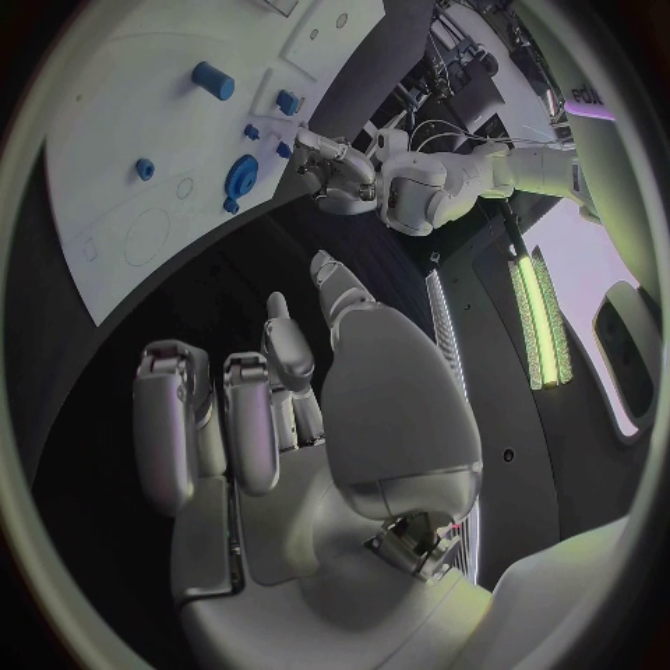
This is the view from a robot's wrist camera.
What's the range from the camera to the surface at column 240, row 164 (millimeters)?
It's 203 mm away.
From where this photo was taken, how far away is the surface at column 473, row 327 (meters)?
The surface at column 473, row 327 sits about 1.474 m away.
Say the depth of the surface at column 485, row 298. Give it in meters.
Depth: 1.515 m.
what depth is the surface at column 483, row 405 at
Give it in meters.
That's 1.047 m.
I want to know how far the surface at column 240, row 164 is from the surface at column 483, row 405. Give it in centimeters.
Around 160.6 cm.
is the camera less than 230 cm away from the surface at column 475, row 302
Yes.
